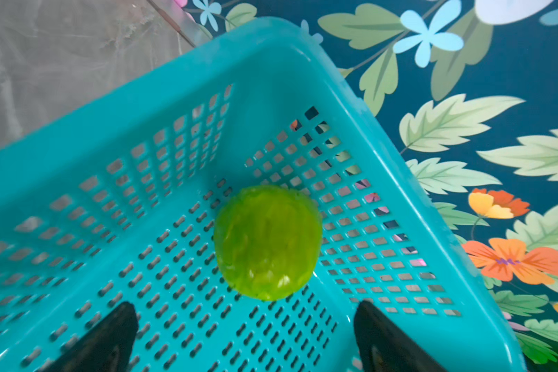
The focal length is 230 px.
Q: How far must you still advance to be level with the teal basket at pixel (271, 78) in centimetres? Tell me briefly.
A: Around 8 cm forward.
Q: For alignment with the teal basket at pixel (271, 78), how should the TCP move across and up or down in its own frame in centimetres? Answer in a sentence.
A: Go 1 cm to the right and 8 cm up.
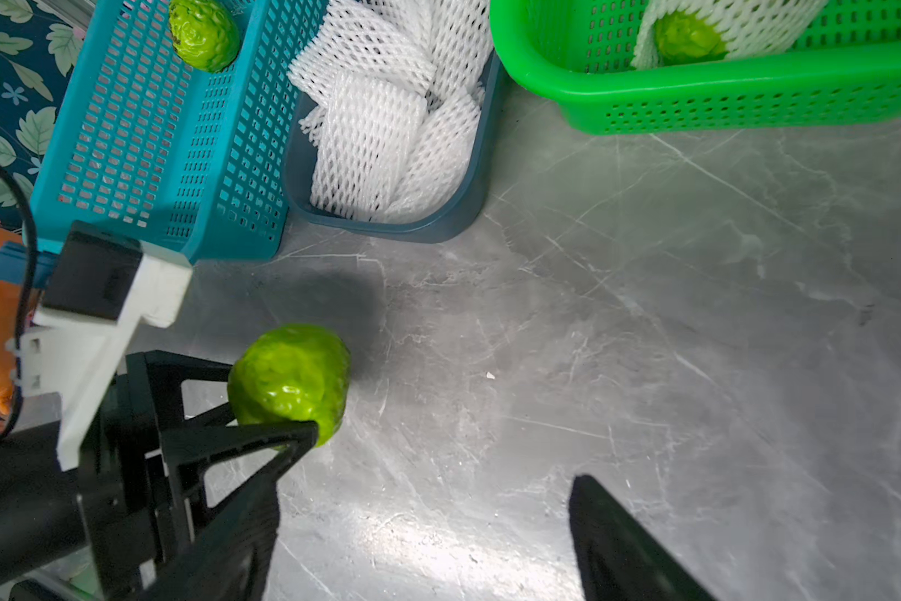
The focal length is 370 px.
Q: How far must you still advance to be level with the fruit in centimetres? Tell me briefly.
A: Around 11 cm forward.
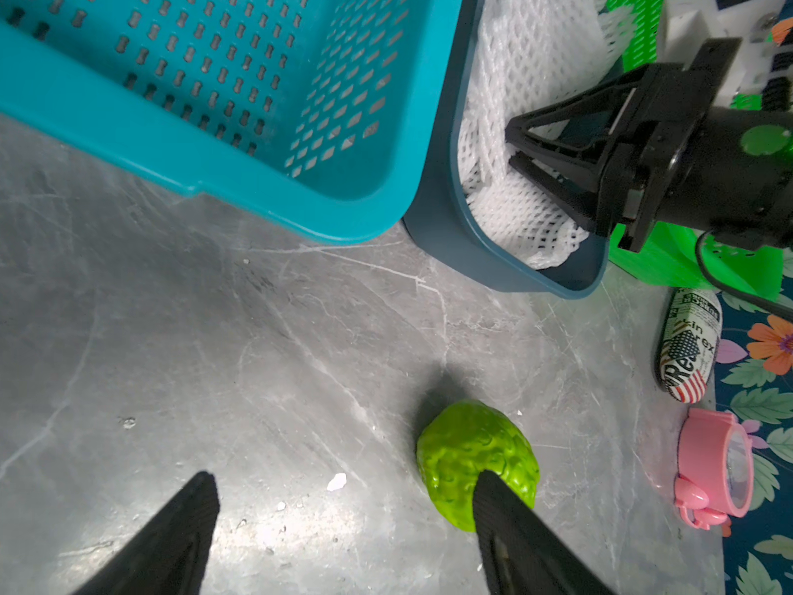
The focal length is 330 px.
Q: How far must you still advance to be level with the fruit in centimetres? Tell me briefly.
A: Around 7 cm forward.
